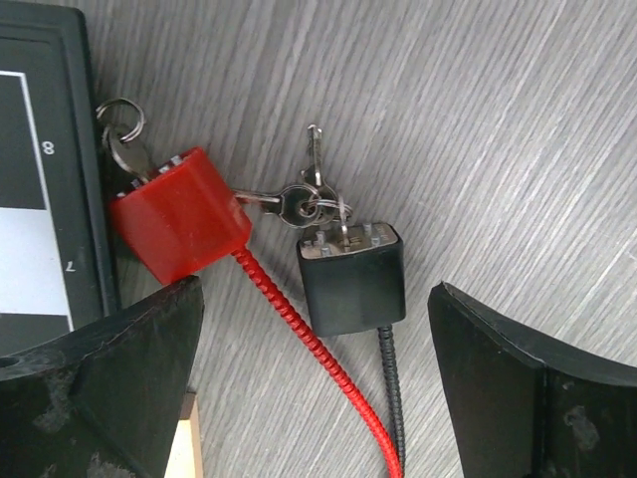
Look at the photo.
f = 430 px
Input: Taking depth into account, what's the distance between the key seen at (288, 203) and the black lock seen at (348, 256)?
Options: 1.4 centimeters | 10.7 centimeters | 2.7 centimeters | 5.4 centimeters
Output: 2.7 centimeters
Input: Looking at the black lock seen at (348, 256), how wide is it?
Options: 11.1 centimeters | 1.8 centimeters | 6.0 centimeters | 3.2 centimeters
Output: 3.2 centimeters
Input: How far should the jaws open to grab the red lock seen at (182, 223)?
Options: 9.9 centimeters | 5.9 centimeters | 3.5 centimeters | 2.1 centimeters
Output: 3.5 centimeters
